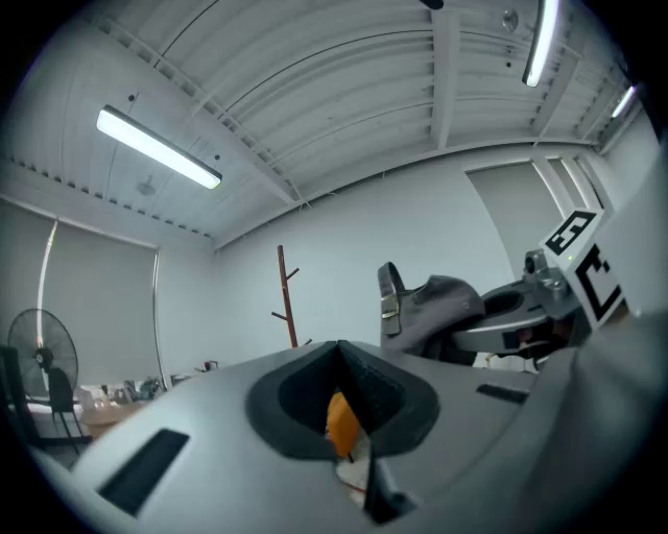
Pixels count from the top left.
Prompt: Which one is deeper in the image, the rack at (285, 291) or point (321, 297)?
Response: point (321, 297)

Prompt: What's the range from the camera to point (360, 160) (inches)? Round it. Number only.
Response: 66

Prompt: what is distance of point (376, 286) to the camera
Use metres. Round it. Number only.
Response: 1.59

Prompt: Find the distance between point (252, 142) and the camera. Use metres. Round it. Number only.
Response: 1.18

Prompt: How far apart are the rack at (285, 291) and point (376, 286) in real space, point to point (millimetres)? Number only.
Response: 1049

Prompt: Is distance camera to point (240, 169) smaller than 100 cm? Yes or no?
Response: No.

